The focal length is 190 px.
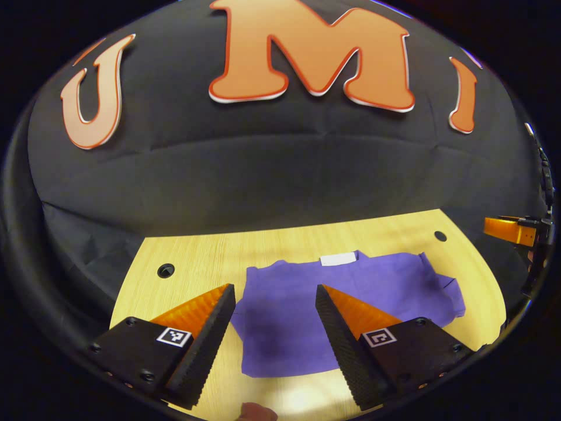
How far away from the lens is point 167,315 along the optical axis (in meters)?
0.082

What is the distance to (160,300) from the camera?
35.8cm

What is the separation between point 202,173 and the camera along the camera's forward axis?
0.340 metres

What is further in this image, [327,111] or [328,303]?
[327,111]

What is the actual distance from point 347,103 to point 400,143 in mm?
158

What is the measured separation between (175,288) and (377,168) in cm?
59.5

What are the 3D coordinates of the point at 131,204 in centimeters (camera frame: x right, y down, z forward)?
(-39.7, -2.0, 38.5)

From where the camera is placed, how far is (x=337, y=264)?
1.445ft

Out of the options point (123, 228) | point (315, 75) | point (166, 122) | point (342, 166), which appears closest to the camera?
point (315, 75)

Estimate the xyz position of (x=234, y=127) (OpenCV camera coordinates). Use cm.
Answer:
(-7.4, -15.6, 27.4)

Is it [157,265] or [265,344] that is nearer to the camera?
[265,344]

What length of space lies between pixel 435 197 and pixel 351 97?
484 mm

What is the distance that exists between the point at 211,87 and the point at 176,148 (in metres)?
0.144

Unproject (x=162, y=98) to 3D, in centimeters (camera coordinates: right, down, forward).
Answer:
(-19.5, -21.5, 21.1)

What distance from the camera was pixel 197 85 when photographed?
0.207 metres

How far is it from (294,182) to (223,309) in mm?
311

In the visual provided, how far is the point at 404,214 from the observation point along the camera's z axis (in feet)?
1.907

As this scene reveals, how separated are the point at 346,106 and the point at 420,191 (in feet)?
1.215

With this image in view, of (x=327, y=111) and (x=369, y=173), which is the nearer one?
(x=327, y=111)

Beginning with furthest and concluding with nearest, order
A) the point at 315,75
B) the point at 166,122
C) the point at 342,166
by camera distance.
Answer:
the point at 342,166
the point at 166,122
the point at 315,75

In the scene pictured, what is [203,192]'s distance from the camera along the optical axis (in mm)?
379

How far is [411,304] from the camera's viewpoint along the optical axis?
29.3cm

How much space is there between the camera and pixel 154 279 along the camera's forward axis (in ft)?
1.363
